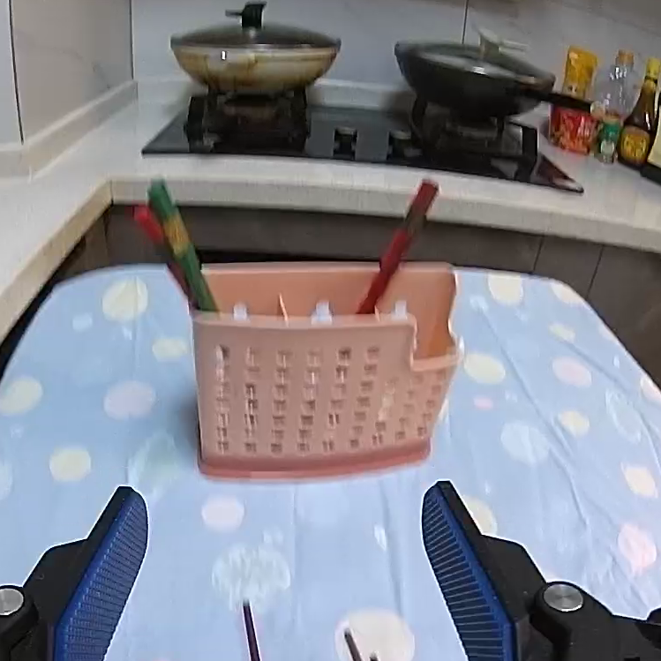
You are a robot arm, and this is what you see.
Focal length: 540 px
How much is the width of the pink perforated utensil basket?
About 17.5 centimeters

Which of these is closer to the viewer: the pink perforated utensil basket or the black pan at (468, 80)?
The pink perforated utensil basket

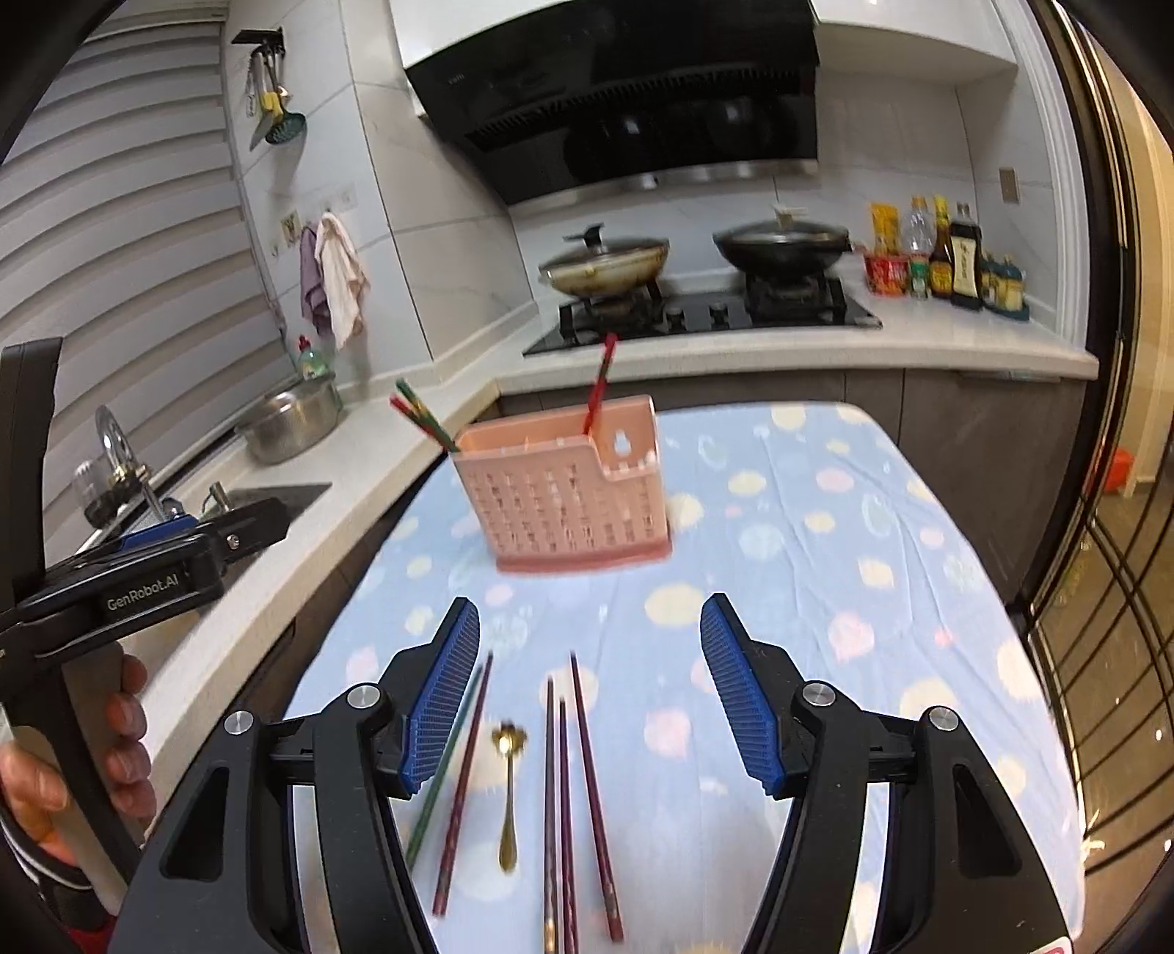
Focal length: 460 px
How much is the width of the basket?
About 18.1 centimeters

Which of these is closer to the viewer: the bright red chopstick at (609, 343) or the dark red chopstick at (585, 740)?
The dark red chopstick

